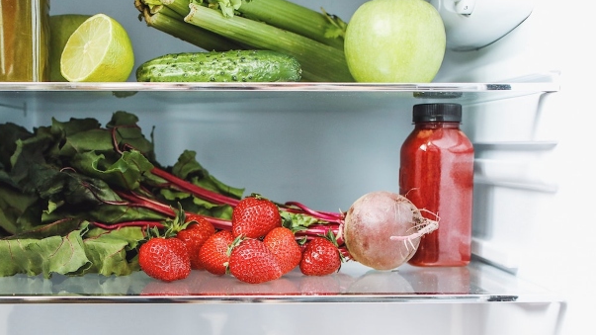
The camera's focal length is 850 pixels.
(1) Please compute the straight-line distance between the cucumber at (221,66) and the red juice bottle at (440,182). I need it in millimeters. Just the number.
Solution: 202
(2) please estimate depth for the red juice bottle at (440,182)
I need it in millimeters. Just the number.
Solution: 692
(3) How far away does the cucumber sit from the point where this was shot (millimeters)? Just the number.
Solution: 679
(4) Could you figure out which of the surface at (447,269) and the surface at (574,147) is farther away?
Solution: surface at (447,269)
(5) Please determine how far apart the beet greens at (96,197) and the surface at (574,147) are. I need it in millimeters. Just the number.
Solution: 377
